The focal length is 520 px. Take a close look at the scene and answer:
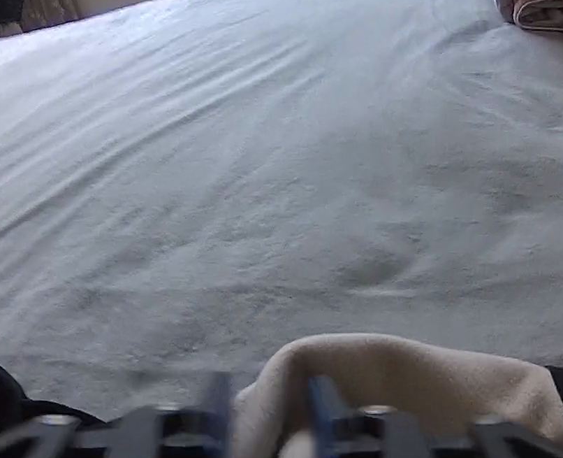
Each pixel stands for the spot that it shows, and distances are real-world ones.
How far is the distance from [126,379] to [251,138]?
10.49 inches

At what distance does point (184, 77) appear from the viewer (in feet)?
2.167

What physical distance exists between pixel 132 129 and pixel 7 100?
0.451 metres

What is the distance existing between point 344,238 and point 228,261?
0.078 meters

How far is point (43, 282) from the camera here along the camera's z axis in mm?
364

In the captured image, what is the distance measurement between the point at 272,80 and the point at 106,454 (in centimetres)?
54.4

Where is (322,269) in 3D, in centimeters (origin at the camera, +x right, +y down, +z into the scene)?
(2.5, 2.4, 31.5)

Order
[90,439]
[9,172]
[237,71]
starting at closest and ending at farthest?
[90,439] → [9,172] → [237,71]

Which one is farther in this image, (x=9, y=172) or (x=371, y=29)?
(x=371, y=29)

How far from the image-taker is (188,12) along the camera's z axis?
1.006 metres

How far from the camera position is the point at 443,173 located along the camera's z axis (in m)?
0.366

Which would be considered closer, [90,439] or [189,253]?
[90,439]

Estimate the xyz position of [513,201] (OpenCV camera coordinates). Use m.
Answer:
(0.156, -0.020, 0.325)

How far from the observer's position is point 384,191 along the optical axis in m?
0.366

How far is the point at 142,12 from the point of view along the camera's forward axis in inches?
45.71

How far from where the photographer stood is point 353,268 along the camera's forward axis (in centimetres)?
31.0

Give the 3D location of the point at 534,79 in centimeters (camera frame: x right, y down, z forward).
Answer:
(25.1, -15.1, 46.0)

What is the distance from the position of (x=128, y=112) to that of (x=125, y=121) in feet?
0.082

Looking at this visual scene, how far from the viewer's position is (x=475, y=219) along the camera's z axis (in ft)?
1.047

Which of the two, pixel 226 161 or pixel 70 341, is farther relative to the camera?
pixel 226 161

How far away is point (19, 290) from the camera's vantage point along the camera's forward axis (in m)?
0.366

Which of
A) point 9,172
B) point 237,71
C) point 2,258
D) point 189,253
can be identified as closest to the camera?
point 189,253

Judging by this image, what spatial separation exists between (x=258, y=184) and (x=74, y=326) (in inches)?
6.97
